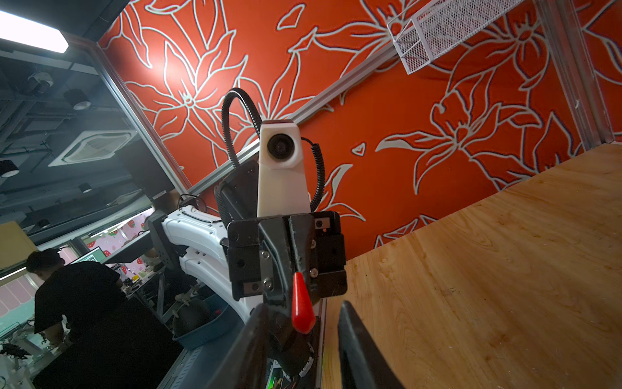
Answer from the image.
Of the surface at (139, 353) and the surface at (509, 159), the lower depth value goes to the surface at (509, 159).
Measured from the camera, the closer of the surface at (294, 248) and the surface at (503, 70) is the surface at (294, 248).
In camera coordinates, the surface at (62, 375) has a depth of 113.9 centimetres.
